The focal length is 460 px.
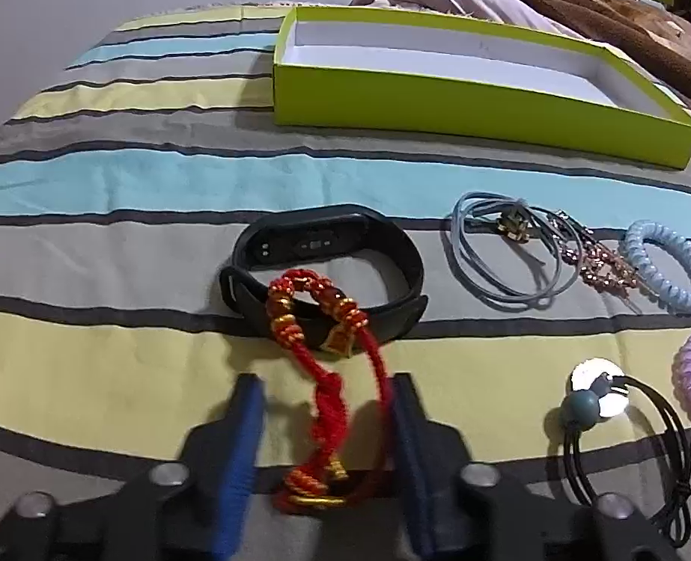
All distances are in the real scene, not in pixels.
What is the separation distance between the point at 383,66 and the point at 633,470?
28.6 centimetres

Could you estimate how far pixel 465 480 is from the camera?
0.246ft

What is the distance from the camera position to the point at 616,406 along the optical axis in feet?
0.41

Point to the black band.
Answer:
(320, 269)

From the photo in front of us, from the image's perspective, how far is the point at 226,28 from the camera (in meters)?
0.36

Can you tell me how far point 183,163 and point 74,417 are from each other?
0.426ft

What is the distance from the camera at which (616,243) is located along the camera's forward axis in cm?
18.6

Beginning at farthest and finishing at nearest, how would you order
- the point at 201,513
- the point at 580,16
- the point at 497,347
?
the point at 580,16
the point at 497,347
the point at 201,513

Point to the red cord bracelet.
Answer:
(328, 390)

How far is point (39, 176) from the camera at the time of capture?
19.1cm

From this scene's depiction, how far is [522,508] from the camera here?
0.07 meters

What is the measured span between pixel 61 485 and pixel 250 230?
102mm

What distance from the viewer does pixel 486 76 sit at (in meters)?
0.30

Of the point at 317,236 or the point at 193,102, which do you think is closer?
the point at 317,236

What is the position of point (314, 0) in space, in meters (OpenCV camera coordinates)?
(-0.085, -0.864, 1.231)

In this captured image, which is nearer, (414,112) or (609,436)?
(609,436)

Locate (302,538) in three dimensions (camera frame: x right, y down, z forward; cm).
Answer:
(-1.0, 6.2, 9.8)

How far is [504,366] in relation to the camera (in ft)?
0.46

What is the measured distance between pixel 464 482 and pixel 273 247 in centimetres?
10.8
